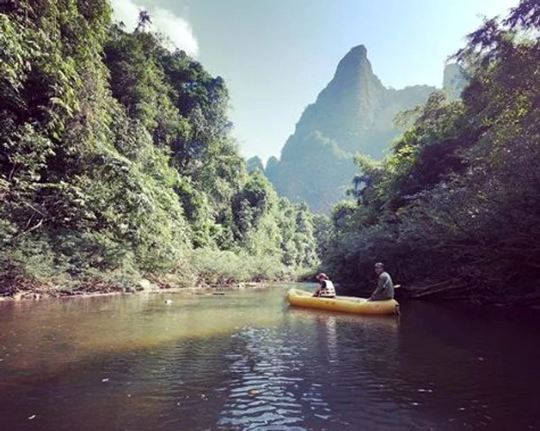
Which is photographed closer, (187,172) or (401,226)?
(401,226)

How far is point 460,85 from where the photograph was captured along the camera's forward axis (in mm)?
22375

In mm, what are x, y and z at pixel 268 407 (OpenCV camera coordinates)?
(-11, 1789, 3928)

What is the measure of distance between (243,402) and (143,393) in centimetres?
101

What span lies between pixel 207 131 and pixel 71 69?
19868mm

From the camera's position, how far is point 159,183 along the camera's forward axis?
22.1m

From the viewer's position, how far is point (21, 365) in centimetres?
507

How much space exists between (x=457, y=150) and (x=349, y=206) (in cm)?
2975

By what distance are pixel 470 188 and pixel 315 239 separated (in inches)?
2686

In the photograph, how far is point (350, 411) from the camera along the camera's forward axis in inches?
152

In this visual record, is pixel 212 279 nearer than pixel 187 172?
Yes

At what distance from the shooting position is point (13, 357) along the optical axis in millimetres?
5453

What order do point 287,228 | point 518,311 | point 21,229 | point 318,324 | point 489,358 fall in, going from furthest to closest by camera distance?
point 287,228
point 21,229
point 518,311
point 318,324
point 489,358

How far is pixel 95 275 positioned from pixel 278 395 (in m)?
13.2

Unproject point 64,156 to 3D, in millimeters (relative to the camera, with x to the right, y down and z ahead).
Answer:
(-8364, -2385, 17156)

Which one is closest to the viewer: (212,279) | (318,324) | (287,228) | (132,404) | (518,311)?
(132,404)

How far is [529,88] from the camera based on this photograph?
34.7ft

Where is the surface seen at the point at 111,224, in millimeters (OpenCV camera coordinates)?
(-6532, 381, 17375)

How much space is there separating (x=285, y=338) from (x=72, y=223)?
12.2m

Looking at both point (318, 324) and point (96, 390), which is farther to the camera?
point (318, 324)

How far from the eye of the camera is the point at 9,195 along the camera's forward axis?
46.0 feet

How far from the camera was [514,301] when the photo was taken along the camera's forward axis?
13375 millimetres

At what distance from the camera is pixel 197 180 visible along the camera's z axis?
3503 cm
